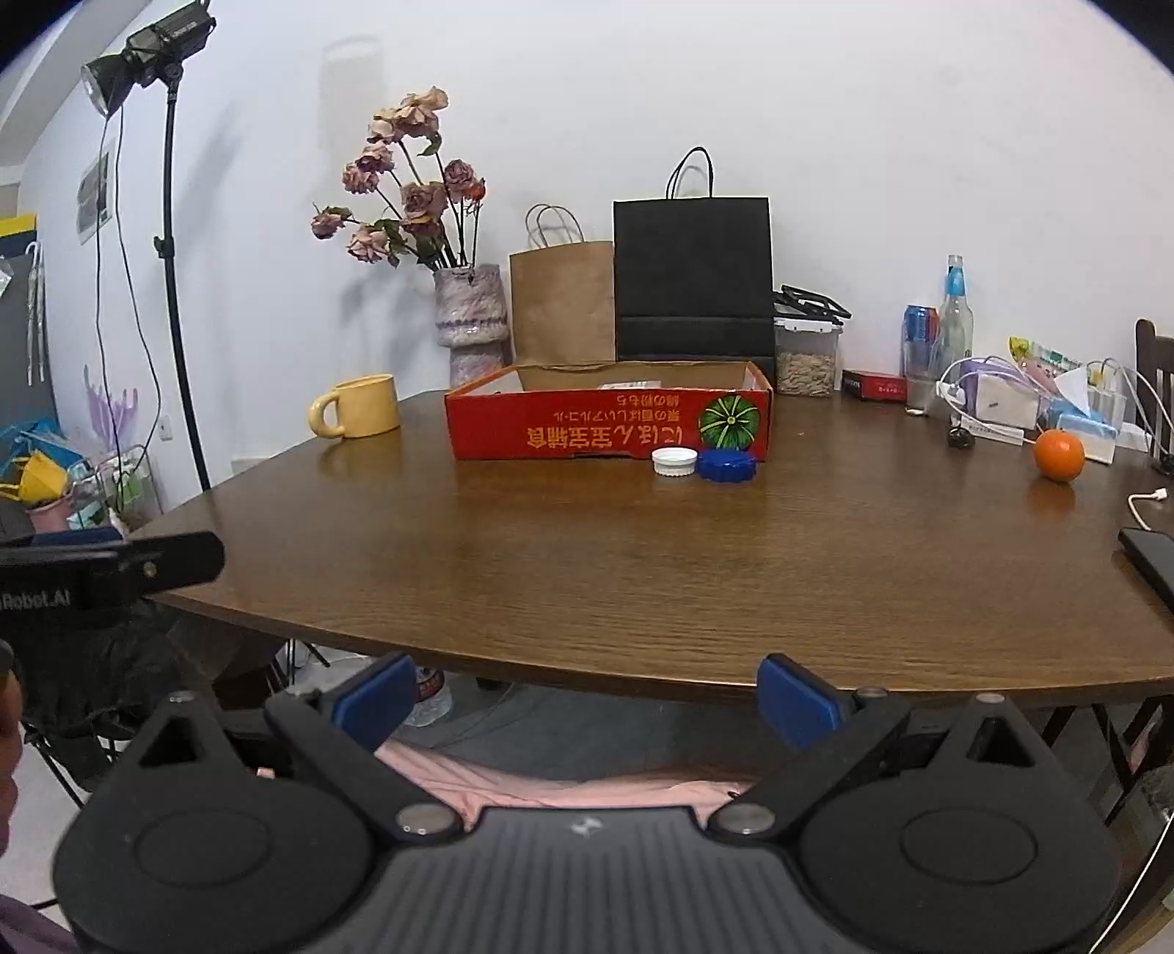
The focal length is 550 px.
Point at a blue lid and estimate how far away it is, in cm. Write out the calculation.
Pixel: (715, 465)
Edge pixels: (696, 465), (756, 465)
Apparent size = 756 - 696 = 60 px
Real size ≈ 5.3 cm
Distance from the camera = focal length · real size / apparent size = 550 · 5.3 / 60 = 48.6 cm
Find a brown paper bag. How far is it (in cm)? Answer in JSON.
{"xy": [560, 286], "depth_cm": 88.9}
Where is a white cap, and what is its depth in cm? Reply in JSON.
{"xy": [670, 461], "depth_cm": 47.6}
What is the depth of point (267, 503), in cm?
50.5
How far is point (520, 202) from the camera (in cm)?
89.3
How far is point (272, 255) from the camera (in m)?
1.069
